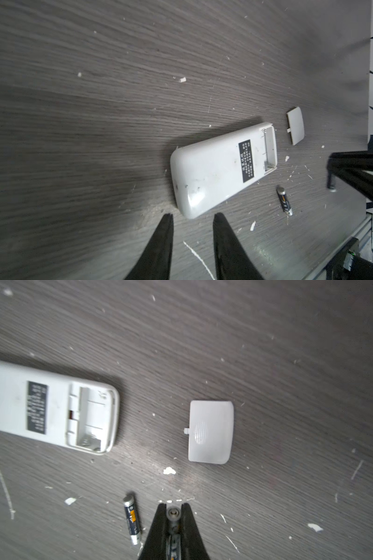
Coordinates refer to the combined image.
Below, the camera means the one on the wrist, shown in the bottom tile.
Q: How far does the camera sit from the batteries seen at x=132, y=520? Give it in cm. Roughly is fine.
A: 14 centimetres
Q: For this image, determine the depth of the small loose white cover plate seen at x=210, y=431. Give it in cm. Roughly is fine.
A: 13 centimetres
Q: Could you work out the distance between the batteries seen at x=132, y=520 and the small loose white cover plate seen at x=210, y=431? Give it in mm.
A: 104 millimetres
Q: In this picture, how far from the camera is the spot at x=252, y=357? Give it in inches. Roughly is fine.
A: 5 inches
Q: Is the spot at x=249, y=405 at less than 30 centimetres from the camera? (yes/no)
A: Yes
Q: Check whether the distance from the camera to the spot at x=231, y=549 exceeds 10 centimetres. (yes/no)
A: Yes
